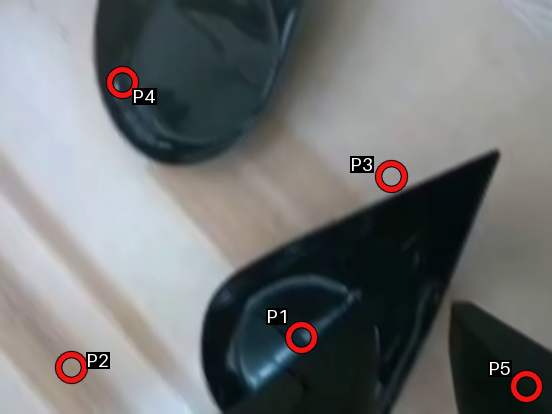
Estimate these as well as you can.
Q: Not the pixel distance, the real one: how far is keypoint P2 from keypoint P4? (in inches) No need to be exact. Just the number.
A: 4
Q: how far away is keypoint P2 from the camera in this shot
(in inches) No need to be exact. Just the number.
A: 7
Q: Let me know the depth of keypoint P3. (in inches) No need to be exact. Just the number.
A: 5
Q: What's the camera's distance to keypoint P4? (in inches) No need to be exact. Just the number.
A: 5
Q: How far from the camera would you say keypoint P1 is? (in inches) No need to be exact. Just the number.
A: 5
